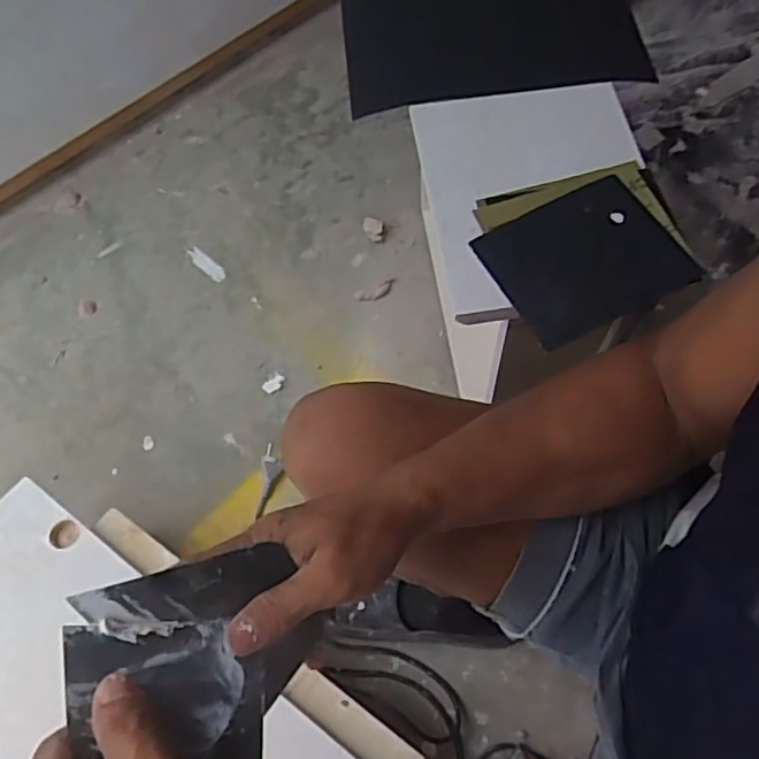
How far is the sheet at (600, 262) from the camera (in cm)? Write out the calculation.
Opposite edges: (508, 299), (660, 223)
Real span ≈ 13.3 cm
Span in pixels = √((660 − 508)² + (299 − 223)²) = 170 px
Focal length ≈ 670 px
Distance from the camera = focal length × real span ÷ span in pixels = 670 × 13.3 ÷ 170 = 52.4 cm
